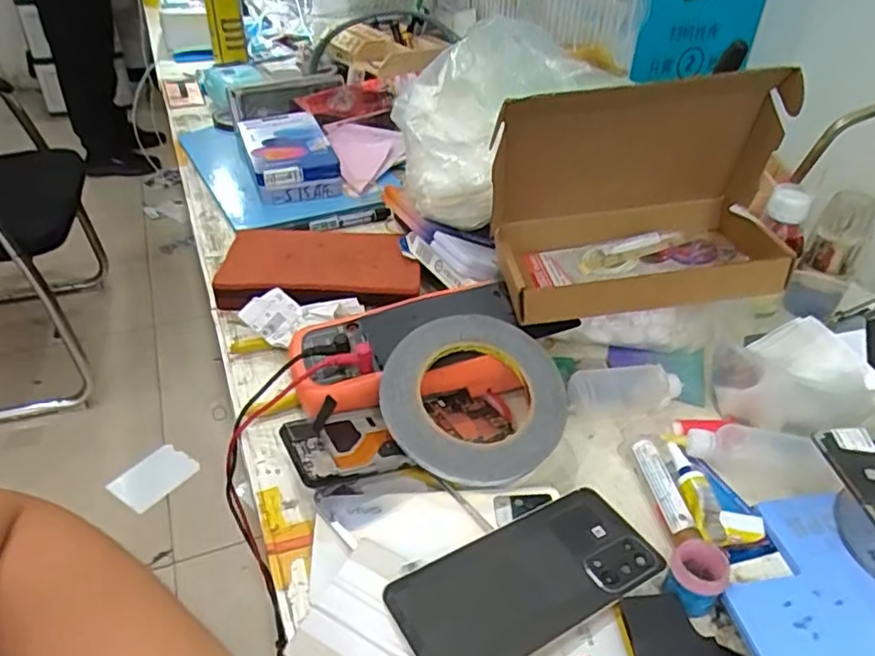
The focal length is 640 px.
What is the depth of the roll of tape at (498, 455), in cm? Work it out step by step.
Edge pixels: (379, 400), (567, 400)
True size ≈ 12.9 cm
Size in pixels = 567 - 379 = 188 px
Distance = focal length * true size / size in pixels = 640 * 12.9 / 188 = 43.9 cm
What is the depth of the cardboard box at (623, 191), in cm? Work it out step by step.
Edge pixels: (496, 251), (793, 251)
True size ≈ 22.1 cm
Size in pixels = 793 - 496 = 297 px
Distance = focal length * true size / size in pixels = 640 * 22.1 / 297 = 47.6 cm
